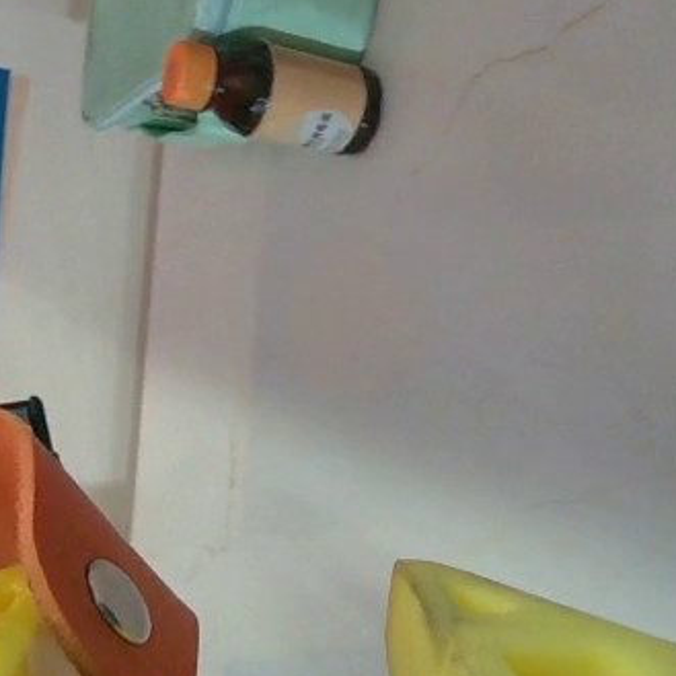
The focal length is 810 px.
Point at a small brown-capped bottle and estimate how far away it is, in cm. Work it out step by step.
Pixel: (290, 97)
Endpoints: (167, 65), (380, 122)
Apparent size = √((380 - 167)² + (122 - 65)²) = 220 px
Physical size ≈ 10.4 cm
Depth = focal length · physical size / apparent size = 810 · 10.4 / 220 = 38.3 cm
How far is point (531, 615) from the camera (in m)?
0.076
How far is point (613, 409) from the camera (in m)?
0.251
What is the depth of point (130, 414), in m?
0.738
